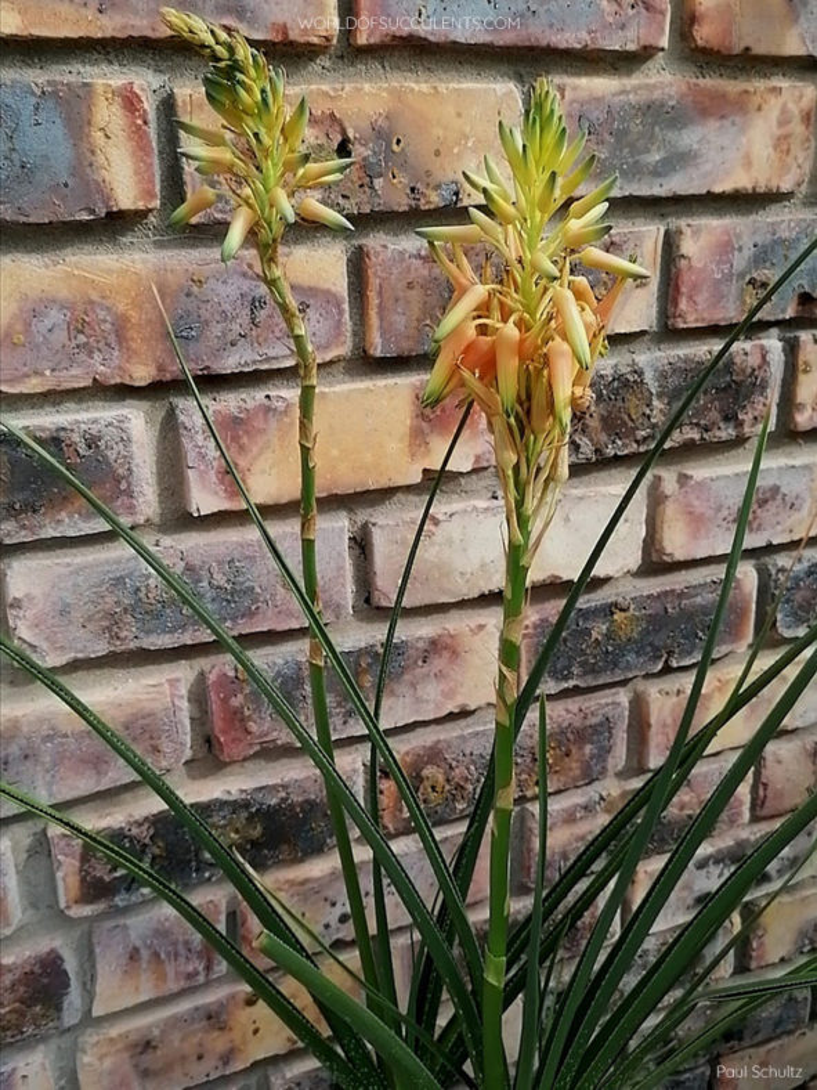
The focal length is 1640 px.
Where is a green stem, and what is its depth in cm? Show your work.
Location: (315, 601)
Endpoints: (277, 252), (371, 993)
Span in the image = sqrt((371 - 277)^2 + (993 - 252)^2) = 747 px
Actual span ≈ 43.1 cm
Distance from the camera = focal length * actual span / span in the image = 1640 * 43.1 / 747 = 94.6 cm
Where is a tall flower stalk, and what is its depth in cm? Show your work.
Location: (524, 399)
Endpoints: (490, 1083), (545, 80)
Span in the image = sqrt((545 - 490)^2 + (1083 - 80)^2) = 1005 px
Actual span ≈ 50.5 cm
Distance from the camera = focal length * actual span / span in the image = 1640 * 50.5 / 1005 = 82.4 cm
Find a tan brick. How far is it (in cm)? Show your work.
Location: (396, 137)
Endpoints: (180, 115), (498, 140)
Span in the image = sqrt((498 - 180)^2 + (140 - 115)^2) = 319 px
Actual span ≈ 22.1 cm
Distance from the camera = focal length * actual span / span in the image = 1640 * 22.1 / 319 = 113.6 cm
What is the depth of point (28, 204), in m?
1.039
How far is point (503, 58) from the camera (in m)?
1.153
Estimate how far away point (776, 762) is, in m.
1.435
